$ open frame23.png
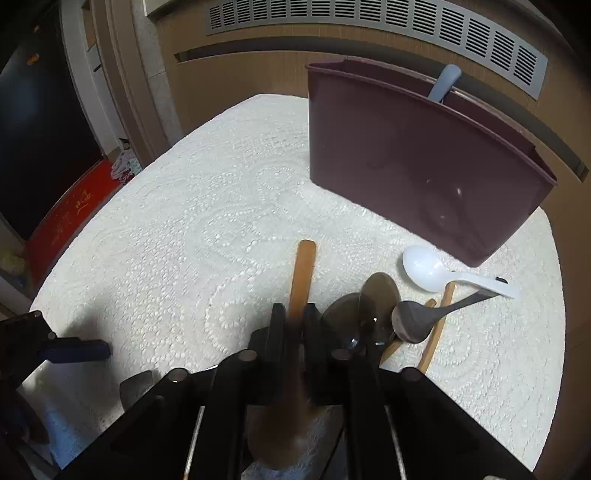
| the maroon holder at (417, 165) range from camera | 12.5 cm |
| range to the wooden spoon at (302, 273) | 14.4 cm |
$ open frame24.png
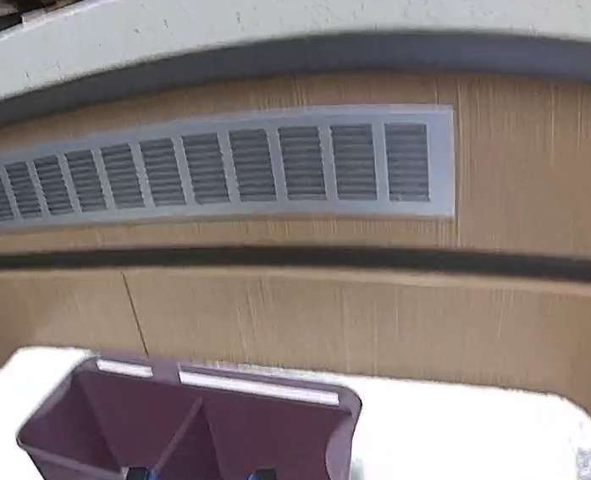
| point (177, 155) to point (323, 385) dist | 20.9 cm |
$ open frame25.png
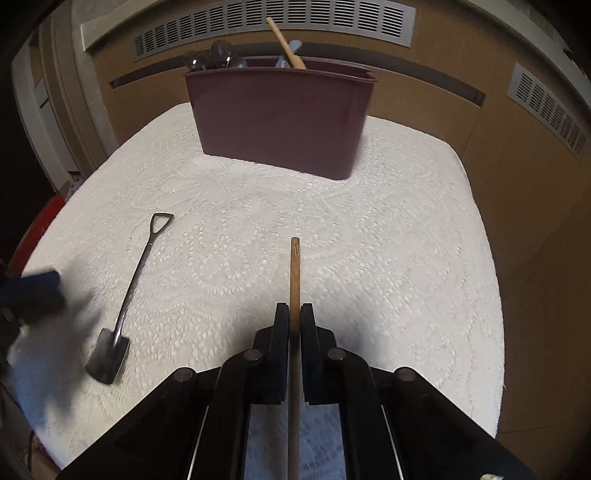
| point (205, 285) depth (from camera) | 14.4 cm |
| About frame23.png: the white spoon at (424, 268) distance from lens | 14.5 cm |
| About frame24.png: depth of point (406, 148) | 34.9 cm |
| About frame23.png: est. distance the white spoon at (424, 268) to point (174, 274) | 17.9 cm |
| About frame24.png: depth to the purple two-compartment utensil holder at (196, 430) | 28.1 cm |
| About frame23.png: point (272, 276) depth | 14.6 cm |
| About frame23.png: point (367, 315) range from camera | 12.1 cm |
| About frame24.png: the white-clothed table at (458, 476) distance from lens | 32.5 cm |
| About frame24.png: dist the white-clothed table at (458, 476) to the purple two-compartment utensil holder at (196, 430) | 18.8 cm |
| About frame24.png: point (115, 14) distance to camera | 32.1 cm |
